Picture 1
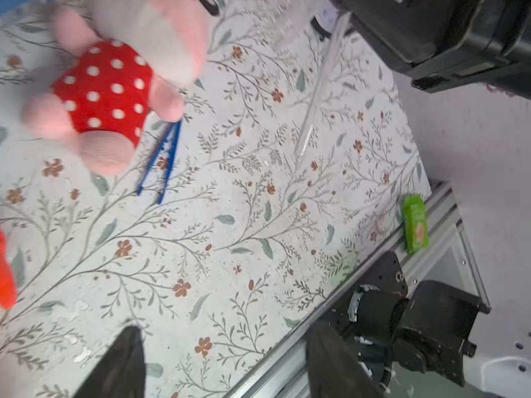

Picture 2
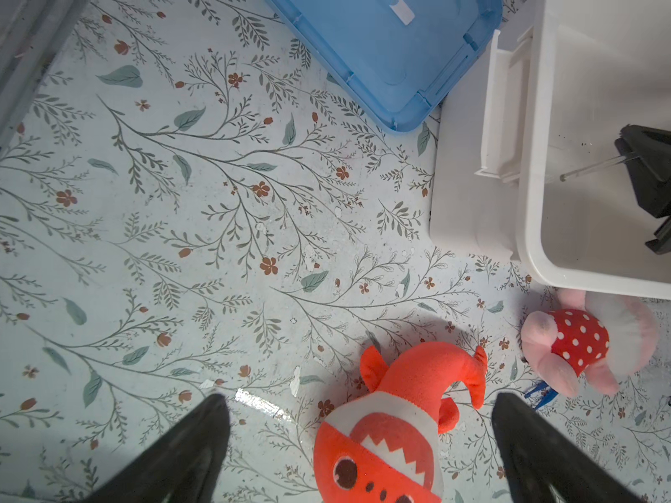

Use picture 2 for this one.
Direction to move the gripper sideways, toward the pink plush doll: right.
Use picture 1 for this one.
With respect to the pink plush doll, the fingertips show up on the right side of the frame.
